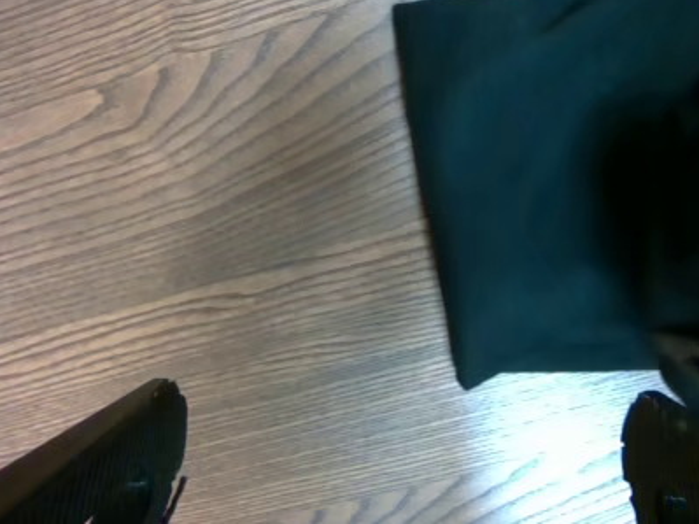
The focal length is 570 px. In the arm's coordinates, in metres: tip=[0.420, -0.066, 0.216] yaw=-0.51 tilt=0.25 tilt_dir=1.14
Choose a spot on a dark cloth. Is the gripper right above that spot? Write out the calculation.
Dark cloth: at (603, 77)
Spot straight below the gripper: (416, 188)
Gap right in the picture ≈ 0.097 m
Gap up in the picture ≈ 0.060 m
Picture right, in the arm's axes = (cos(yaw), sin(yaw)) = (cos(-0.51), sin(-0.51)) = (0.873, -0.488)
Picture up, in the arm's axes = (-sin(yaw), cos(yaw)) = (0.488, 0.873)
Move = gap right × picture right + gap up × picture up = 0.097 × (0.873, -0.488) + 0.060 × (0.488, 0.873) = (0.114, 0.005) m
Target = tip + move = (0.420, -0.066) + (0.114, 0.005) = (0.534, -0.061) m
Length of the move = √(0.114² + 0.005²) = 0.114 m
Lined up (within 0.02 m)? 0.114 ≥ 0.02, so no
